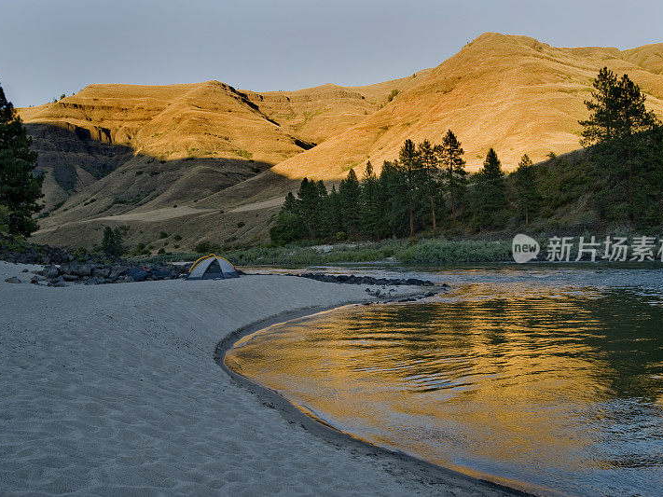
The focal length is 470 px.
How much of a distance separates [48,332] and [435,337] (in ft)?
34.9

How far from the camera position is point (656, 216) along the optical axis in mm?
48013

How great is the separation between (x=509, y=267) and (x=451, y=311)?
81.4 feet

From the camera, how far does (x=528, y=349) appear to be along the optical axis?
12.8 meters

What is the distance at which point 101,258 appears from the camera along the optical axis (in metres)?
44.7

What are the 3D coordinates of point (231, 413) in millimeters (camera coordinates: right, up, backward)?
(-1636, -2715, -7851)

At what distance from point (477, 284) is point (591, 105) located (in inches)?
1475

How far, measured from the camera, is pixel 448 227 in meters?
76.8

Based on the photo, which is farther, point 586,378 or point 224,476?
point 586,378

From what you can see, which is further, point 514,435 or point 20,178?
point 20,178

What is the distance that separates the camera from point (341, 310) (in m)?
21.9

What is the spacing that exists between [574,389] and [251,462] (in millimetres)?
6615

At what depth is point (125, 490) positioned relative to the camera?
4622 mm

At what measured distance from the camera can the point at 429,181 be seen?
77042 mm

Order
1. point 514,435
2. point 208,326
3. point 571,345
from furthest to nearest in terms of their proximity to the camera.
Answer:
point 208,326 > point 571,345 > point 514,435

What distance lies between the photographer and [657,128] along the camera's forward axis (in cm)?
5202

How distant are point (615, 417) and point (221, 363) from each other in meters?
8.86

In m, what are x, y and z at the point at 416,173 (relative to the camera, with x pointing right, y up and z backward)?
(14.26, 12.50, -79.10)

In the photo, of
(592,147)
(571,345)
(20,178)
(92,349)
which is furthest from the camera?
(592,147)

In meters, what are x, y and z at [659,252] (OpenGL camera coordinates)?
(29.56, -0.34, -41.79)

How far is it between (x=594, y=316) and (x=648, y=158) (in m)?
41.3

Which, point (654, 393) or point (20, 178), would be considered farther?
point (20, 178)

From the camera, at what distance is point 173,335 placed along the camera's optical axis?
13692 mm
